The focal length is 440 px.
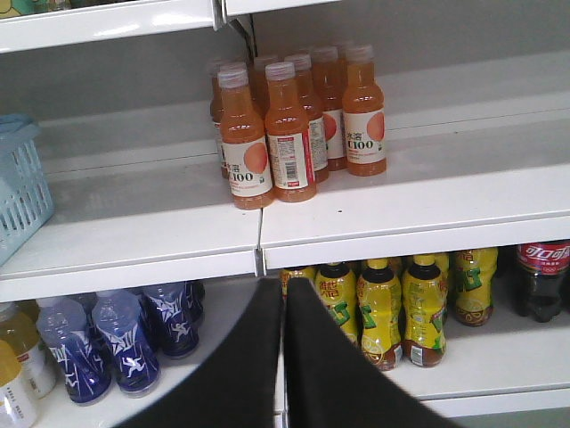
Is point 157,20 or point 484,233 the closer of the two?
point 157,20

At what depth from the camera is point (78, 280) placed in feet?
1.879

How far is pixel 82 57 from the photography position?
795mm

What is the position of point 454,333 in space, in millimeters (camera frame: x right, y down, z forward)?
(299, 233, 778)

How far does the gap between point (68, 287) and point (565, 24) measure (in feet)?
2.918

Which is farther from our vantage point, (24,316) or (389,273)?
(24,316)

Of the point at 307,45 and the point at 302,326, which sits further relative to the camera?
the point at 307,45

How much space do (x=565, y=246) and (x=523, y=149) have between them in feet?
0.555

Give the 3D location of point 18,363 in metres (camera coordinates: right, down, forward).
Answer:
(-0.412, 0.254, 0.692)

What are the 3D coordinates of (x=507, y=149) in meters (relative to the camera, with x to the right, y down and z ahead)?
(0.369, -0.084, 0.735)

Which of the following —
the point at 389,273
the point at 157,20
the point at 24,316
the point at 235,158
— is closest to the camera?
the point at 157,20

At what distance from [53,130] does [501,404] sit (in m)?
0.902

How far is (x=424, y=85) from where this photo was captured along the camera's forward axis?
0.814 metres

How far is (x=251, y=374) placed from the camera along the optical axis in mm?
72

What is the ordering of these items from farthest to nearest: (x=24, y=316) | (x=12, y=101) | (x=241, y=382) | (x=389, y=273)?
(x=12, y=101) → (x=24, y=316) → (x=389, y=273) → (x=241, y=382)

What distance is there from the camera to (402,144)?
0.824 meters

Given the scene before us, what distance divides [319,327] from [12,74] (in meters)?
0.910

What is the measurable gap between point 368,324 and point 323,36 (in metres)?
0.497

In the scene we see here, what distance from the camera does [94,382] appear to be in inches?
29.18

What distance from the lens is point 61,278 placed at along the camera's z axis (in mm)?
572

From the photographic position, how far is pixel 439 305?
67.4cm

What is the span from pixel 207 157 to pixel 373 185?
1.149ft

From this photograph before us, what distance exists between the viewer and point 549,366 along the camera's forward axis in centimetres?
69.4
